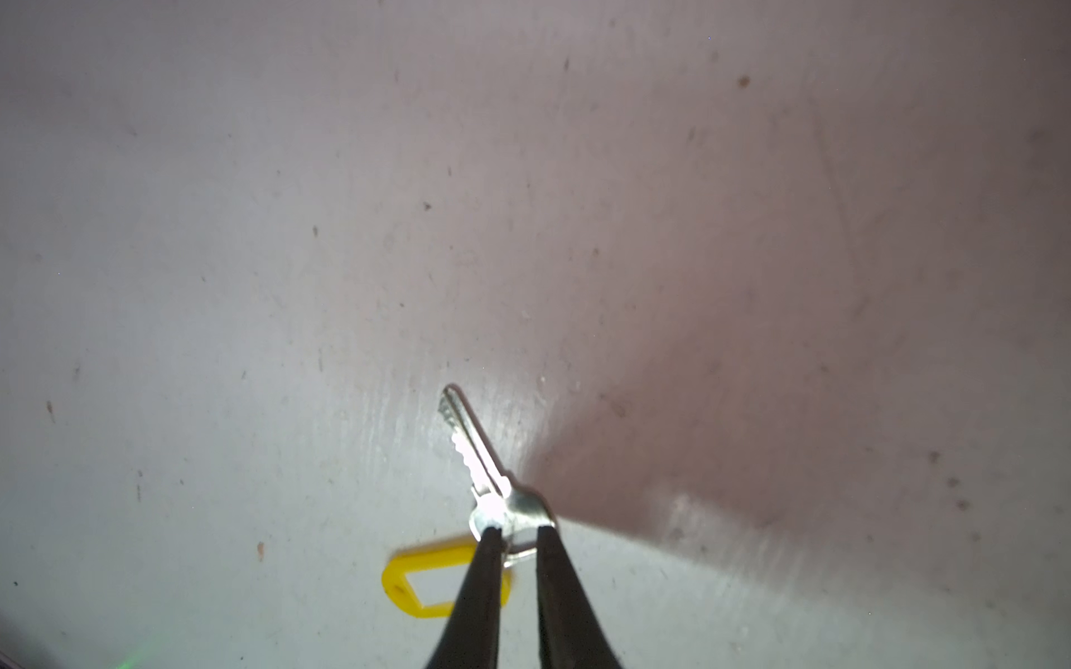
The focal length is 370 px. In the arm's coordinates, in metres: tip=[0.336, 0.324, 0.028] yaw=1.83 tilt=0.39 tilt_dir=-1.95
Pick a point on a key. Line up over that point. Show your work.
Key: pixel (472, 446)
Where the gripper would land: (525, 508)
Gap right in the image ≈ -0.017 m
Gap up in the image ≈ 0.016 m
Image right, in the arm's axes = (cos(yaw), sin(yaw)) = (cos(1.83), sin(1.83)) = (-0.256, 0.967)
Image up, in the arm's axes = (-sin(yaw), cos(yaw)) = (-0.967, -0.256)
Move = gap right × image right + gap up × image up = -0.017 × (-0.256, 0.967) + 0.016 × (-0.967, -0.256) = (-0.011, -0.021) m
New position = tip + move = (0.336, 0.324) + (-0.011, -0.021) = (0.325, 0.303) m
Length of the move = √((-0.011)² + (-0.021)²) = 0.024 m
Lined up to begin with (within 0.02 m)? 0.024 ≥ 0.02, so no
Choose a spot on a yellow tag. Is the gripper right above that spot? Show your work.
Yellow tag: pixel (406, 578)
Where the gripper would land: (525, 508)
Gap right in the image ≈ -0.043 m
Gap up in the image ≈ -0.036 m
Image right, in the arm's axes = (cos(yaw), sin(yaw)) = (cos(1.83), sin(1.83)) = (-0.256, 0.967)
Image up, in the arm's axes = (-sin(yaw), cos(yaw)) = (-0.967, -0.256)
Move = gap right × image right + gap up × image up = -0.043 × (-0.256, 0.967) + (-0.036) × (-0.967, -0.256) = (0.046, -0.032) m
New position = tip + move = (0.336, 0.324) + (0.046, -0.032) = (0.382, 0.292) m
Length of the move = √(0.046² + (-0.032)²) = 0.056 m
Lined up (within 0.02 m)? 0.056 ≥ 0.02, so no
